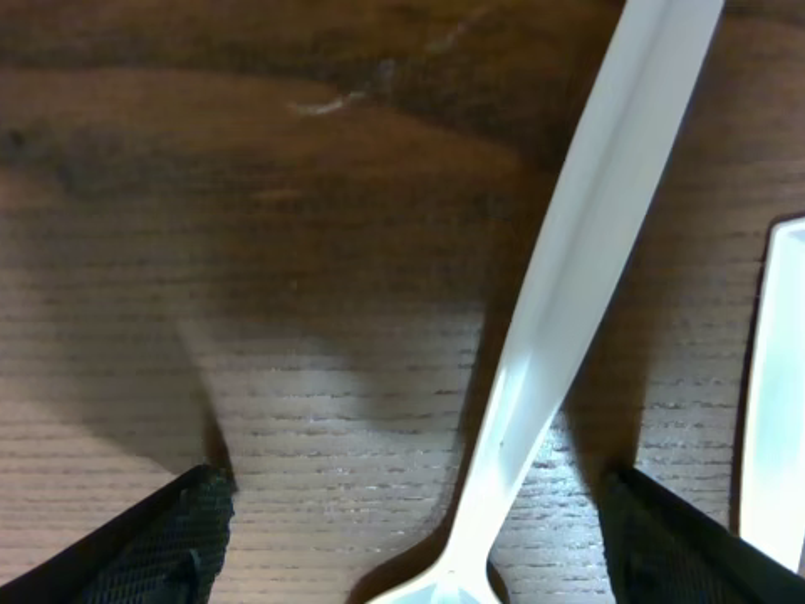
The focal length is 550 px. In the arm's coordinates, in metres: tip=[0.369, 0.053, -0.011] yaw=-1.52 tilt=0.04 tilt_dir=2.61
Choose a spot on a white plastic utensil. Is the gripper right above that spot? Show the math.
White plastic utensil: at (794, 333)
Spot straight below the gripper: (402, 487)
Offset right in the image ≈ 0.057 m
Offset up in the image ≈ 0.034 m
Image right, in the arm's axes = (cos(yaw), sin(yaw)) = (cos(-1.52), sin(-1.52)) = (0.051, -0.999)
Image up, in the arm's axes = (-sin(yaw), cos(yaw)) = (0.999, 0.051)
Move = offset right × image right + offset up × image up = 0.057 × (0.051, -0.999) + 0.034 × (0.999, 0.051) = (0.037, -0.055) m
Target = tip + move = (0.369, 0.053) + (0.037, -0.055) = (0.406, -0.002) m
Length of the move = √(0.037² + (-0.055)²) = 0.066 m
Lined up (within 0.02 m)? 0.066 ≥ 0.02, so no
